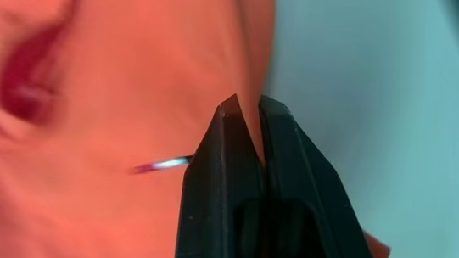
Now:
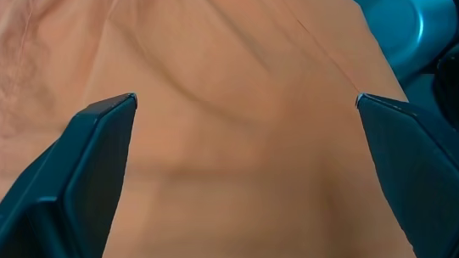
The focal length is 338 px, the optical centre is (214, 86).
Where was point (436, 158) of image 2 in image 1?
on the gripper
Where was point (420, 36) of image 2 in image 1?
out of view
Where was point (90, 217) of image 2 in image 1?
on the gripper
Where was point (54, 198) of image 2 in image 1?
on the gripper
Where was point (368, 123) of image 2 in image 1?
on the gripper
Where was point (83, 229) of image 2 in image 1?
on the gripper
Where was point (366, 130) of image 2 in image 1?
on the gripper
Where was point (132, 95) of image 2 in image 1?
on the gripper
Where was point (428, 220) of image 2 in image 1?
on the gripper
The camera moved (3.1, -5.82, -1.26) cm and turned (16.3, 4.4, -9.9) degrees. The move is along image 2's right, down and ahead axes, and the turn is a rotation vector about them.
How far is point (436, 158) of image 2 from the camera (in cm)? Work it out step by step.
Match in image 1: it moves with the camera, so can't triangulate
Depth by eye ~ 6.9 cm
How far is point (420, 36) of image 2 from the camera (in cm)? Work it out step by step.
Match in image 1: out of view, so can't triangulate
Depth by eye ~ 33.4 cm
